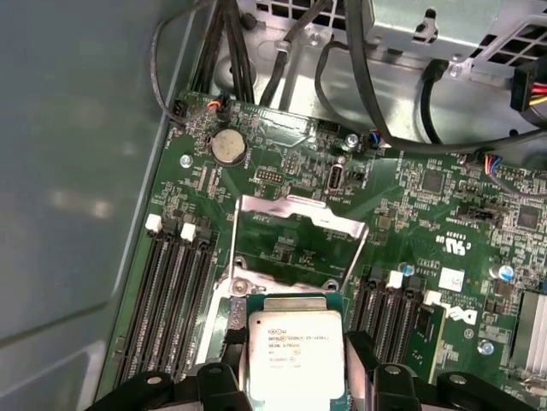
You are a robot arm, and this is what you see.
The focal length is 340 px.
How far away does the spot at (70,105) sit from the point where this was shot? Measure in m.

0.125 meters.

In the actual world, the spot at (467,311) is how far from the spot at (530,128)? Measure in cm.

12.3 centimeters.

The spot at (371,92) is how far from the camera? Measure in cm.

15.3 centimeters.

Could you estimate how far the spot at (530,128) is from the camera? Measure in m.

0.212 meters.

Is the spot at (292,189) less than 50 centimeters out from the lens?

Yes.

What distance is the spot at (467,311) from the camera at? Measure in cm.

19.2 centimeters.

